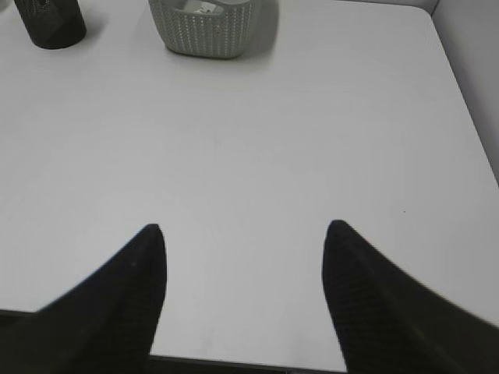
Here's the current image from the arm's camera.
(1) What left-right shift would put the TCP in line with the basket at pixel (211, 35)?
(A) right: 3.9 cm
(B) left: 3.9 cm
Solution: B
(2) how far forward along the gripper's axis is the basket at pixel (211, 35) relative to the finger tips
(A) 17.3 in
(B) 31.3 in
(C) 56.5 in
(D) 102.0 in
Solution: A
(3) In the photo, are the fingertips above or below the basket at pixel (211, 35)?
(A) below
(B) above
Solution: A
